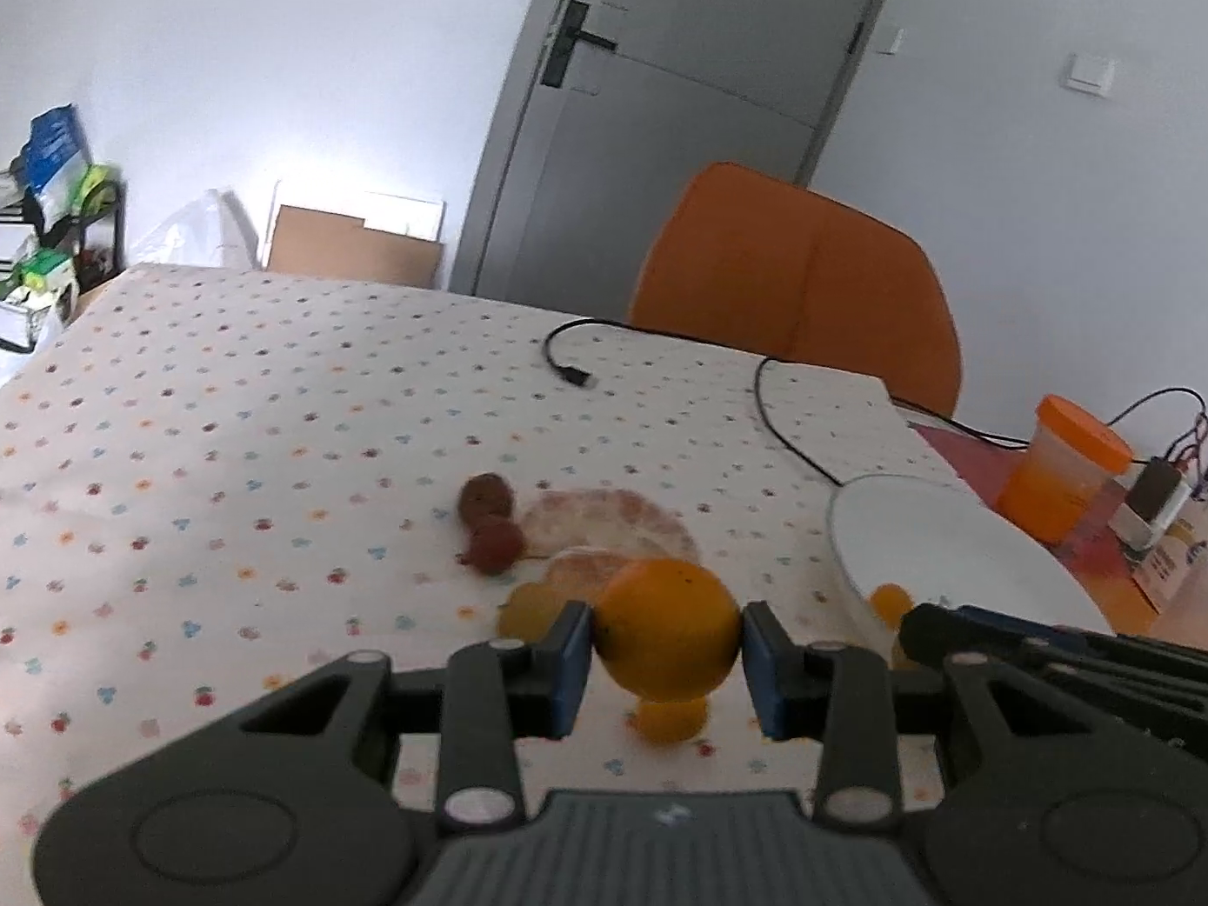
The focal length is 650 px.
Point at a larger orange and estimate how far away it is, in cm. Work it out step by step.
Position in the image: (665, 614)
Edges: (667, 558), (667, 702)
Size in the image = 702 - 558 = 144 px
Actual size: about 3.3 cm
Depth = focal length * actual size / size in the image = 650 * 3.3 / 144 = 14.9 cm
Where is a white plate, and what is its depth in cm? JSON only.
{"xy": [921, 536], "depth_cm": 38.0}
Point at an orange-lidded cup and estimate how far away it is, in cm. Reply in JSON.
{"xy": [1076, 453], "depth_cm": 46.2}
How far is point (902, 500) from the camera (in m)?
0.383
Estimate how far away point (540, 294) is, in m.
1.700
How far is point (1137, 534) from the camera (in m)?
0.579
